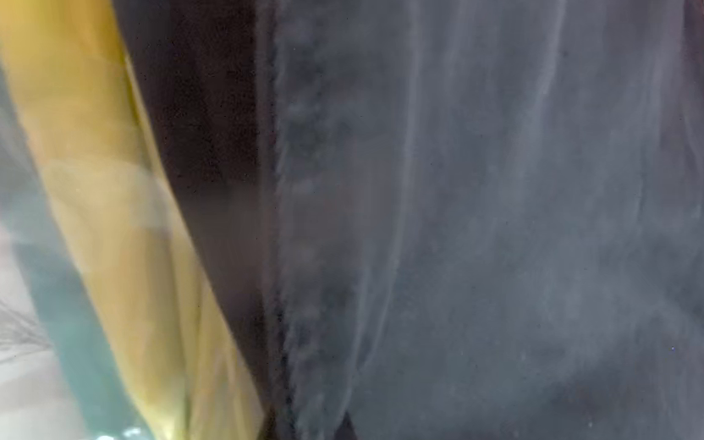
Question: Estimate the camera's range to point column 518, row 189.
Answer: Approx. 5.0 in.

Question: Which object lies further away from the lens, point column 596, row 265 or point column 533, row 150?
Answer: Point column 596, row 265.

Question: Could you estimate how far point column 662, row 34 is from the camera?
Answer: Approx. 6.4 in.

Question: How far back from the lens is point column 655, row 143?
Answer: Approx. 7.0 in.

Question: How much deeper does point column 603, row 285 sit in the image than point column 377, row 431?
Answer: Approx. 1.8 in.

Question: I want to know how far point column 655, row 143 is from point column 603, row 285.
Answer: Approx. 1.8 in.

